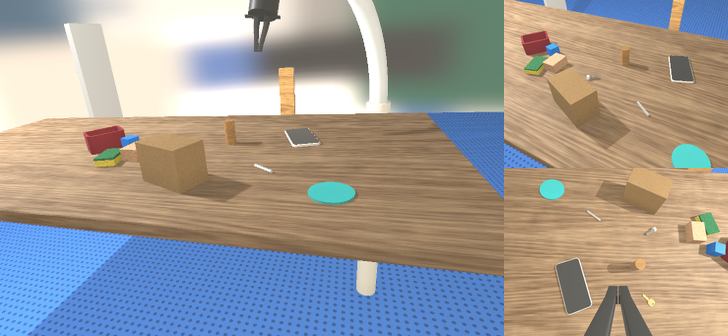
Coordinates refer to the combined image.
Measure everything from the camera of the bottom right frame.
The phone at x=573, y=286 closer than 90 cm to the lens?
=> Yes
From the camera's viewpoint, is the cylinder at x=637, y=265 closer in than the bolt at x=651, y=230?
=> Yes
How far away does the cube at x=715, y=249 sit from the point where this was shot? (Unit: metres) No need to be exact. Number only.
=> 0.40
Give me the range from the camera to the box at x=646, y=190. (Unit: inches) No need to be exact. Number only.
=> 14
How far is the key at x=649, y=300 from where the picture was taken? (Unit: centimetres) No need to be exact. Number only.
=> 37
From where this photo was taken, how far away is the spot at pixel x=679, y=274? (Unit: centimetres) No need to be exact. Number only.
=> 41
